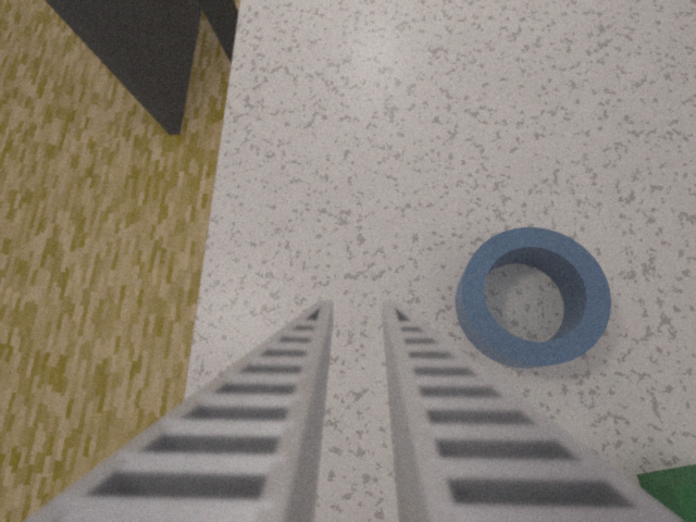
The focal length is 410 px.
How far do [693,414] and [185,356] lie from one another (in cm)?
127.4

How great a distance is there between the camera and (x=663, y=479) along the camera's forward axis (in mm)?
298

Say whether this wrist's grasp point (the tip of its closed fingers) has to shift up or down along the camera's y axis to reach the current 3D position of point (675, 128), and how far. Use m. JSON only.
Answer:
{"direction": "up", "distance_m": 0.140}

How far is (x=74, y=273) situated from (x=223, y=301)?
133.9cm

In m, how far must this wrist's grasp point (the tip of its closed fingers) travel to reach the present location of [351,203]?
0.321

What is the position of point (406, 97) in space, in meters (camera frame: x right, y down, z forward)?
(0.063, -0.177, 0.447)

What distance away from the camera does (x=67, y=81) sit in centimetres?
172.2

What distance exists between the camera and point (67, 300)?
56.04 inches

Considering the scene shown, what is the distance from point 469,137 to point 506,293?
0.538ft

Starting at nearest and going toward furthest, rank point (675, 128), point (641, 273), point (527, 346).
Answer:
point (527, 346), point (641, 273), point (675, 128)

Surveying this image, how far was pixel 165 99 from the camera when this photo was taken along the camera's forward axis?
4.822 feet

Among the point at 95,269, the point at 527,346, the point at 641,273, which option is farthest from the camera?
the point at 95,269

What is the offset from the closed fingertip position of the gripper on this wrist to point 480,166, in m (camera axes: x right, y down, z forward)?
(0.129, -0.106, 0.307)

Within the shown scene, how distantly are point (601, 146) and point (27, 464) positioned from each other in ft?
5.517

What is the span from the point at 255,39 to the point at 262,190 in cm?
20.3

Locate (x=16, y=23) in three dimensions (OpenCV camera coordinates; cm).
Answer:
(-149.1, -107.0, 186.5)

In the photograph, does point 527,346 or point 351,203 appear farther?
point 351,203

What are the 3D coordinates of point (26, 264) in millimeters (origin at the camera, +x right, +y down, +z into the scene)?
(-1153, 14, 1487)

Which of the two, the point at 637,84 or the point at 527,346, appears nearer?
the point at 527,346

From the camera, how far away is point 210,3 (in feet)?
4.484

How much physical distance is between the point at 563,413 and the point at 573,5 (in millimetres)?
426

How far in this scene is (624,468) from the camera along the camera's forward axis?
1.059 ft

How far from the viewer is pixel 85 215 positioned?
1516 mm

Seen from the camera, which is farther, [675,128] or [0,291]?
[0,291]

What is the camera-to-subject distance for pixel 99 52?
1.182m

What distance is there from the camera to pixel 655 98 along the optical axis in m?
0.410

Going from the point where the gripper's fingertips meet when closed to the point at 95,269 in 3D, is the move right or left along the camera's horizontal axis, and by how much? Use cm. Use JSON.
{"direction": "left", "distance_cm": 88.5}
